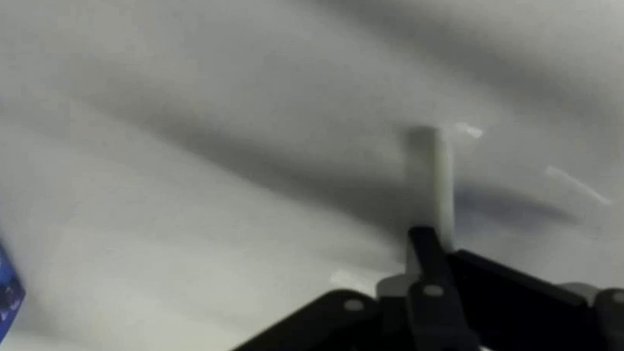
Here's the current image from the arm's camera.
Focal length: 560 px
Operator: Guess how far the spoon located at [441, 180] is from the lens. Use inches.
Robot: Around 6.0 in.
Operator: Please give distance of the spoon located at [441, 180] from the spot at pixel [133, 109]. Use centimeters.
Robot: That's roughly 8.4 cm.
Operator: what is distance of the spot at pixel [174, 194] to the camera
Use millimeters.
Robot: The camera is 168 mm from the spot at pixel [174, 194].
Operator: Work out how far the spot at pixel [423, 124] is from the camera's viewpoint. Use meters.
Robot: Roughly 0.144 m.
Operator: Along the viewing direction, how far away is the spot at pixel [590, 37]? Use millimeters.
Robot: 125 mm from the camera.
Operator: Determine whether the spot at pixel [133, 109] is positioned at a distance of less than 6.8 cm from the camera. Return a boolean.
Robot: false
